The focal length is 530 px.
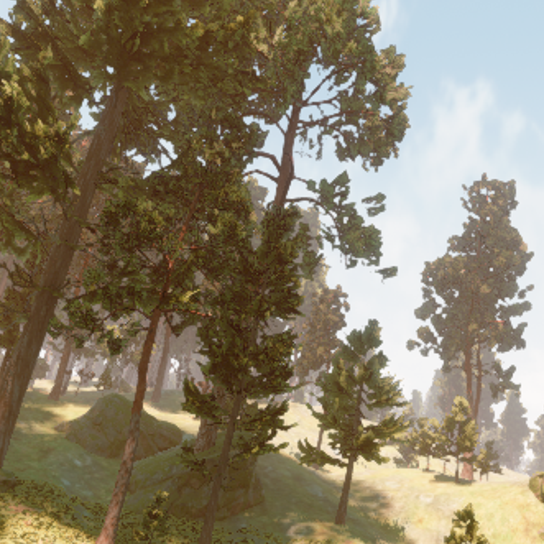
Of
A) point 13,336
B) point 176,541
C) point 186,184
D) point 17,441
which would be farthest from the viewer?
point 13,336

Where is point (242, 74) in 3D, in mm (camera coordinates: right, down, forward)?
(-2046, -14414, 41554)

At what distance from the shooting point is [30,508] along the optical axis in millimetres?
28966

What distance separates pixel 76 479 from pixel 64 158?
74.3 ft

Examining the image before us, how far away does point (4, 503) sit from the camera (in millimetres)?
28419

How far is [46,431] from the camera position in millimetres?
44449

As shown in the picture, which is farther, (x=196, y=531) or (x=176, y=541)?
(x=196, y=531)

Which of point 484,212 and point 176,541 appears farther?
point 484,212

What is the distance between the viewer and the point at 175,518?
35.0m

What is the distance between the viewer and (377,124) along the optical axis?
50.3 metres

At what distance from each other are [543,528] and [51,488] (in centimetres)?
3657

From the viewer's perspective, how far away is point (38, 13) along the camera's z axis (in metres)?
38.3

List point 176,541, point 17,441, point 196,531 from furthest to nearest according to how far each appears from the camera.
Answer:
point 17,441, point 196,531, point 176,541

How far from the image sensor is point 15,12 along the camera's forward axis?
40870 millimetres

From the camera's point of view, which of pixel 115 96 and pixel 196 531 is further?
pixel 115 96

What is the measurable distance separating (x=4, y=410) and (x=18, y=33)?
2588cm

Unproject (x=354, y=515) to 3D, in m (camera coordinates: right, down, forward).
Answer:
(7.14, 21.17, 43.03)

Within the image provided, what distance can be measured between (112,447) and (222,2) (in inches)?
1403

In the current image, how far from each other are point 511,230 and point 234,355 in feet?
166

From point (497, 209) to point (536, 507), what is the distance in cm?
4354

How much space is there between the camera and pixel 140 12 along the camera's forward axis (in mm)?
37211

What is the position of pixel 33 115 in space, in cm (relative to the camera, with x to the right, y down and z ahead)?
(-1555, -997, 3730)

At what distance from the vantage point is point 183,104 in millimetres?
49996
